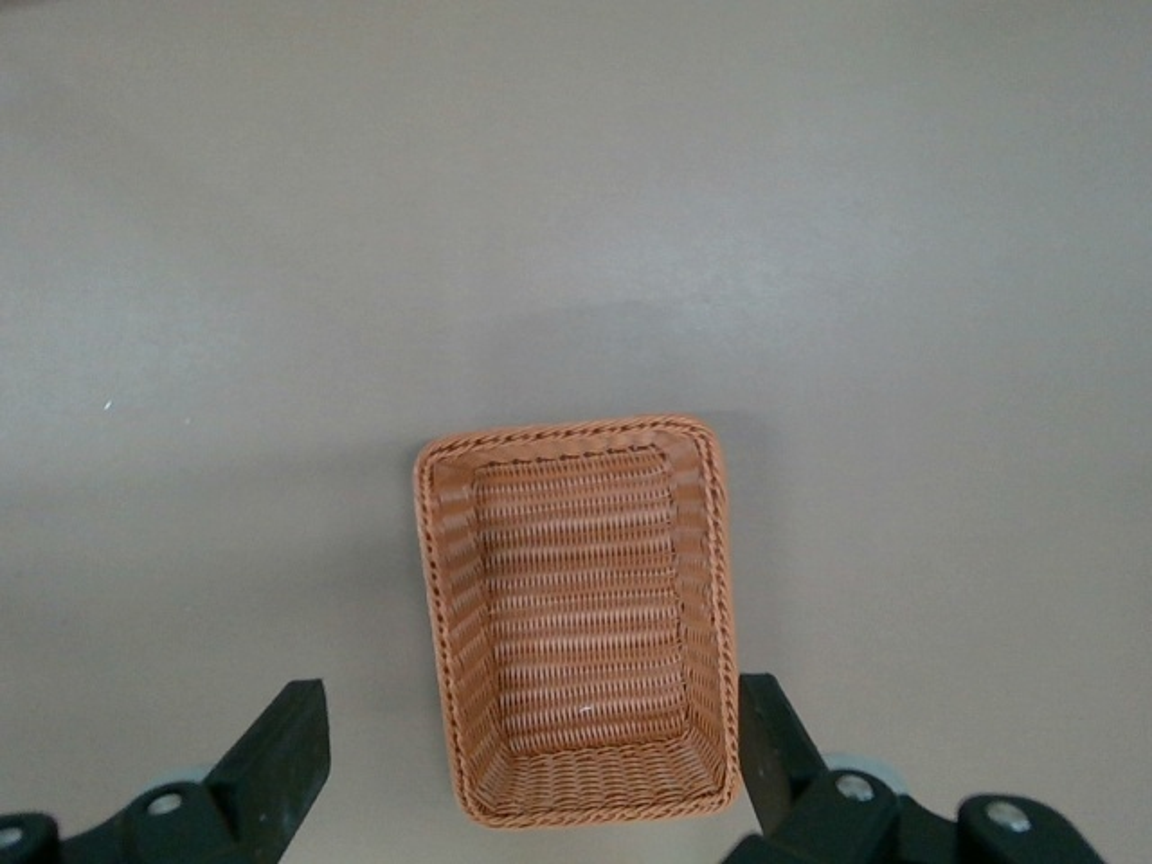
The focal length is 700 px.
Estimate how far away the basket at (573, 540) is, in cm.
58.0
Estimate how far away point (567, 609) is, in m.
0.617
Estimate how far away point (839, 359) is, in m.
0.587
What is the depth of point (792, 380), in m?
0.591
